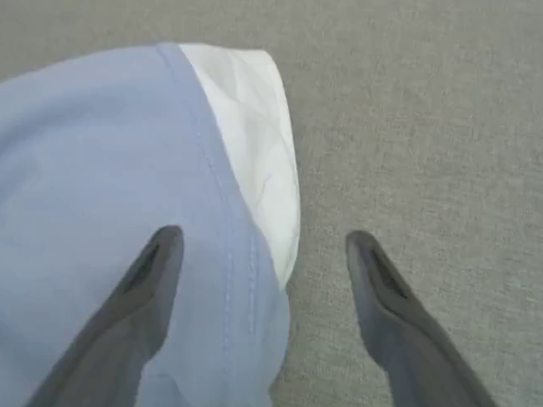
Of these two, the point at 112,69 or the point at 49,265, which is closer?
the point at 49,265

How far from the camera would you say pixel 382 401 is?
6.57 inches

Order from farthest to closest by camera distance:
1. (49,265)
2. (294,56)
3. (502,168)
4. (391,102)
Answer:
1. (294,56)
2. (391,102)
3. (502,168)
4. (49,265)

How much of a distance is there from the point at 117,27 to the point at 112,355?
27.2 centimetres

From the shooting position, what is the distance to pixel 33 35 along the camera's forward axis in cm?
28.6

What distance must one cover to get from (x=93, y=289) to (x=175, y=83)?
0.256 ft

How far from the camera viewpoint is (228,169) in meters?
0.137

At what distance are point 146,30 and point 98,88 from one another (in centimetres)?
15.6

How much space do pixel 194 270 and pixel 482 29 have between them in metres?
0.240

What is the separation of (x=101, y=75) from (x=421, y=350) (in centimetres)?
13.5

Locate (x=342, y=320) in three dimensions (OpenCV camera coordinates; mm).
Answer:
(31, 51, 181)

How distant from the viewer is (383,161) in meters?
0.214

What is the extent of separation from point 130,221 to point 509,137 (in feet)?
0.637

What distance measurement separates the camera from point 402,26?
10.31 inches

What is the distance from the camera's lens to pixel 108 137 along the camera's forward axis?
0.140 m

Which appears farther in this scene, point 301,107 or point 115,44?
point 115,44

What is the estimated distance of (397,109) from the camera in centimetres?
23.0

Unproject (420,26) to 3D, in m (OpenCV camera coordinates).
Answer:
(0.094, -0.111, 0.260)

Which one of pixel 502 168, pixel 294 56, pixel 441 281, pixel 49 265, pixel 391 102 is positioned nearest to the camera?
pixel 49 265

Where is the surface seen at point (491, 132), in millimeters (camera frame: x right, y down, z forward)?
(115, -37, 218)

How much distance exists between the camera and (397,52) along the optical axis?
25.0 cm

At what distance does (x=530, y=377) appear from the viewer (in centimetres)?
16.7
